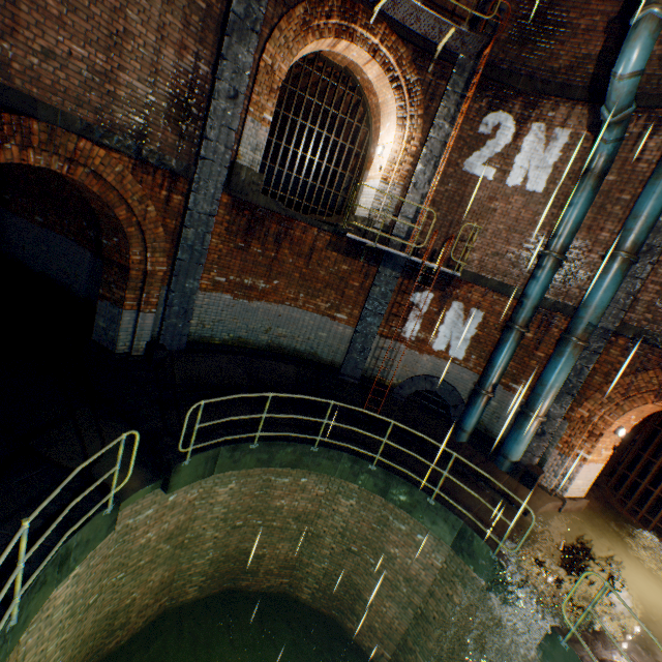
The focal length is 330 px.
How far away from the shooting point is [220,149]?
7344mm

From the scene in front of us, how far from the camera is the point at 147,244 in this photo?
7168mm

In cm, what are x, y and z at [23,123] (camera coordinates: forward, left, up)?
(484, 450, 303)

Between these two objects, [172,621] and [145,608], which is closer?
[145,608]

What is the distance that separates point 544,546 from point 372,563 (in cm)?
399

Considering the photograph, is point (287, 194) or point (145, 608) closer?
point (145, 608)

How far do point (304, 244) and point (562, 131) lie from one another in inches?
286

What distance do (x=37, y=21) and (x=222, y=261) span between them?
4.88 m

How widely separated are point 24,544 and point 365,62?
11229 millimetres

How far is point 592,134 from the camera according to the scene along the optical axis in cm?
826

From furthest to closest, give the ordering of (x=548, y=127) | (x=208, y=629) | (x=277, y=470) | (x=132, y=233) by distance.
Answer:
(x=208, y=629) > (x=548, y=127) > (x=277, y=470) > (x=132, y=233)

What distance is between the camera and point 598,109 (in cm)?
816

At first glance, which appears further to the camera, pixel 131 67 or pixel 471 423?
pixel 471 423

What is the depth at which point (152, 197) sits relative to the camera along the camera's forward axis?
6969 millimetres

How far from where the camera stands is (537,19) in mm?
8211

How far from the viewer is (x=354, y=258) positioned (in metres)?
9.91

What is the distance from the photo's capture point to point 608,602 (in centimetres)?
643

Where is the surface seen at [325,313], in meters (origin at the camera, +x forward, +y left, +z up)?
(10.33, 0.18, 0.53)

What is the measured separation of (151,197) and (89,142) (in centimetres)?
141

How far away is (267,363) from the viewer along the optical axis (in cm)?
1006

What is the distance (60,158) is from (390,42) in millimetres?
7825

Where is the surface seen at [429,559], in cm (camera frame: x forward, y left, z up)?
(766, -228, -528)

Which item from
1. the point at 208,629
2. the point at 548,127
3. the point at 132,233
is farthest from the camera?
the point at 208,629
